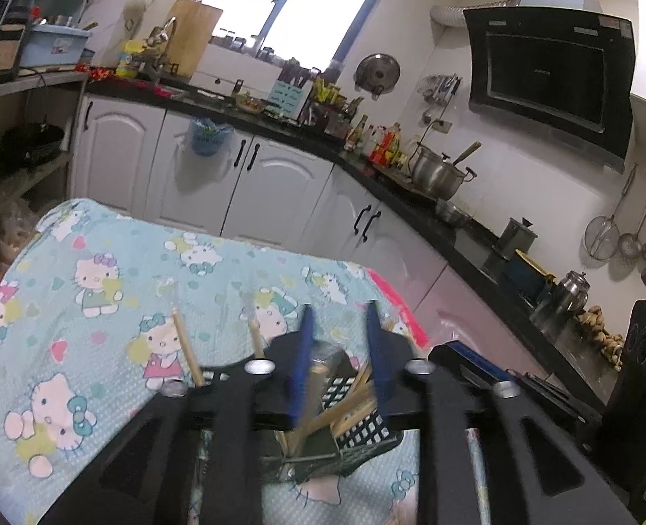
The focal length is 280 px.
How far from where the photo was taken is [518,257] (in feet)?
2.080

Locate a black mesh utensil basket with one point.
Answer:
[365,428]

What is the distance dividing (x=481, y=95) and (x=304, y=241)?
3.945ft

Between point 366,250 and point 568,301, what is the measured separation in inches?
28.16

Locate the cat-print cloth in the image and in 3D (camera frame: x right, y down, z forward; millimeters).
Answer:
(107, 276), at (-326, 26, 338)

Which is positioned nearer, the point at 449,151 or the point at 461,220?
the point at 461,220

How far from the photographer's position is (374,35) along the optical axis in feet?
4.679

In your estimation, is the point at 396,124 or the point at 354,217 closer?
the point at 354,217

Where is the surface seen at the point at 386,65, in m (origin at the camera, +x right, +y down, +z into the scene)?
(0.401, -1.276, 1.490)

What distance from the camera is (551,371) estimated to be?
386 mm

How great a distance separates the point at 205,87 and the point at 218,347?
1591 mm

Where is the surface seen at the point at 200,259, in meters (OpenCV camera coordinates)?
(-0.222, -0.004, 0.483)

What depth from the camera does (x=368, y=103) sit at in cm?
166.3

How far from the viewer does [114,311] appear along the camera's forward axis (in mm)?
303

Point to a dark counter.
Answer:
(429,202)

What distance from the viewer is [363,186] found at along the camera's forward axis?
42.28 inches

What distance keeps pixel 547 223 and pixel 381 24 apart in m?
1.629

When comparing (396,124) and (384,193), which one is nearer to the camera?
(384,193)

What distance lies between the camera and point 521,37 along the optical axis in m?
0.677

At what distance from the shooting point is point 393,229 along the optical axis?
2.946 ft
